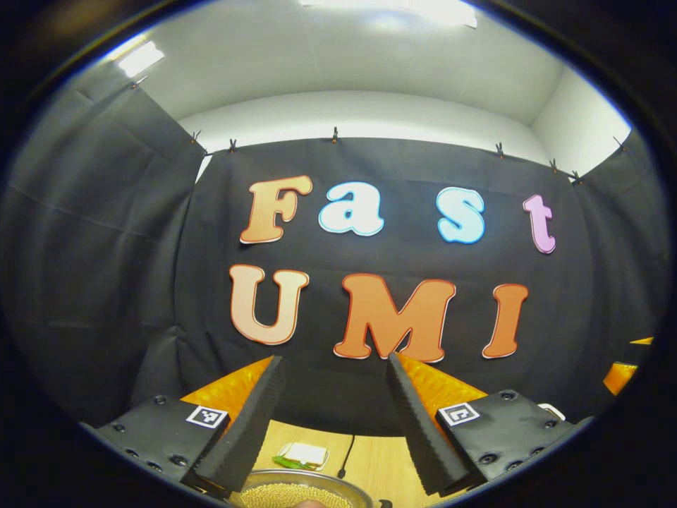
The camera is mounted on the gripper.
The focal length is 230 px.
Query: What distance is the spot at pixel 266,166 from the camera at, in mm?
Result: Looks like 802 millimeters.
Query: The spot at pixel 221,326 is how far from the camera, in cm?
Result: 72.1 centimeters.
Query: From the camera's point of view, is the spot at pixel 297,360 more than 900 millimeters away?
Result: No
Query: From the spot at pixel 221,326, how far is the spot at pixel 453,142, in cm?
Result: Looks like 153.1 centimeters.
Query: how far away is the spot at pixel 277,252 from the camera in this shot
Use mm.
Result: Roughly 715 millimeters.
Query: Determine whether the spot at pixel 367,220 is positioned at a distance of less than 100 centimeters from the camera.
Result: Yes
